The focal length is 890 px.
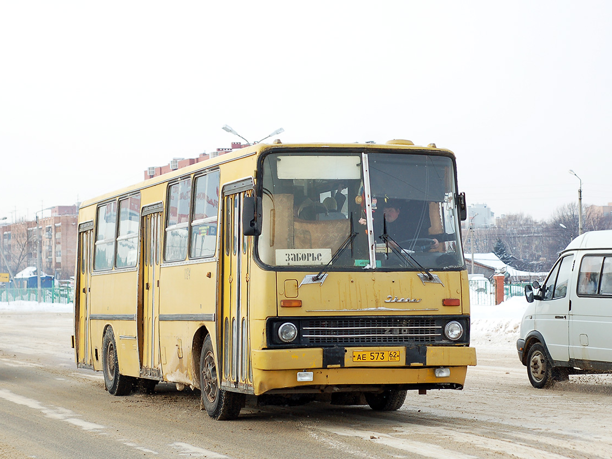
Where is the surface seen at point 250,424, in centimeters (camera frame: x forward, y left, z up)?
(994, 62, -218)

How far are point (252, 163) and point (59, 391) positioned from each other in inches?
269

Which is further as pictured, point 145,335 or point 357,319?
point 145,335

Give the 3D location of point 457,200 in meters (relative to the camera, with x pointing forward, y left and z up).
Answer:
(9.94, -1.69, 0.32)

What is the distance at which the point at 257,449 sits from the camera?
8.26 metres

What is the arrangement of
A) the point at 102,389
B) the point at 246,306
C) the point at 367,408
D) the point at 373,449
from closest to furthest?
the point at 373,449, the point at 246,306, the point at 367,408, the point at 102,389

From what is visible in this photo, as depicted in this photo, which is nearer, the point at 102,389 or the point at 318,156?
the point at 318,156

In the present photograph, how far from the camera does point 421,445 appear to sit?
811 centimetres

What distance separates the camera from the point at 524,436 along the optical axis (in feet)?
28.3

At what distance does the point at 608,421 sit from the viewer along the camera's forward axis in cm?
986

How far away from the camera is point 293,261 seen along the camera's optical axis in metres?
9.21

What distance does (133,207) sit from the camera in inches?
540

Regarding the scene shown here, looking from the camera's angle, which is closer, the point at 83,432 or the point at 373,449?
the point at 373,449

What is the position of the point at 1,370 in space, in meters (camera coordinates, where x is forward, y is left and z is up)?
(18.87, 6.47, -2.98)

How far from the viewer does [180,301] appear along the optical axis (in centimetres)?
1138

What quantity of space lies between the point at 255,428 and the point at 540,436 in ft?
9.83

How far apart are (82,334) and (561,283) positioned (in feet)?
28.1

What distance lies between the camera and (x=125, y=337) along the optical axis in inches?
537

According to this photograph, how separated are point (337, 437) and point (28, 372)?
11149 mm

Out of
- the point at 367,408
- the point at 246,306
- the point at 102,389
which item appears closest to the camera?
the point at 246,306

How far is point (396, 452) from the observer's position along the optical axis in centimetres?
777

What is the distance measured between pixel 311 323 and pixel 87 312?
7996mm

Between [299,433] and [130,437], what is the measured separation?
5.78 feet
